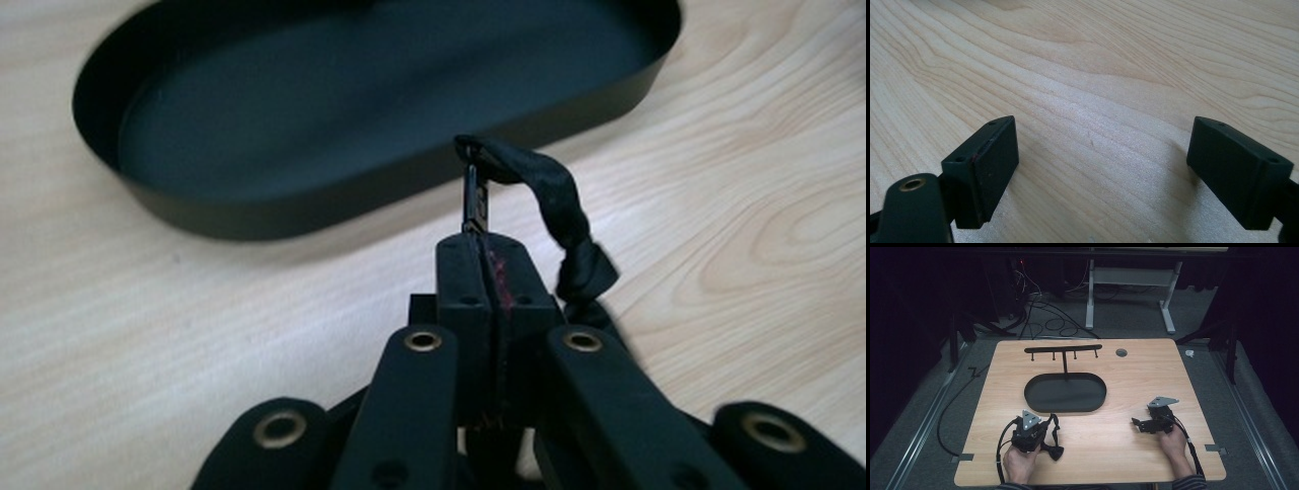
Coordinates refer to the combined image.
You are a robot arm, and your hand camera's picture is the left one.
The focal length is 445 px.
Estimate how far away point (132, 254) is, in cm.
18.0
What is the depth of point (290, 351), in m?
0.16
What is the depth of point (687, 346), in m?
0.17
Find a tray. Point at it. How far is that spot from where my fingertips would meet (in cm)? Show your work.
Where the fingertips would meet: at (470, 275), depth ≈ 11.4 cm
Tray: at (256, 209), depth ≈ 16.3 cm
Ahead = object depth − fingertip depth = 16.3 − 11.4 = 4.9 cm
Right of the fingertips ≈ -7.5 cm
Down from the fingertips ≈ -2.1 cm
Straight-line distance = √(ahead² + right² + down²) = √(4.9² + (-7.5)² + (-2.1)²) = 9.2 cm
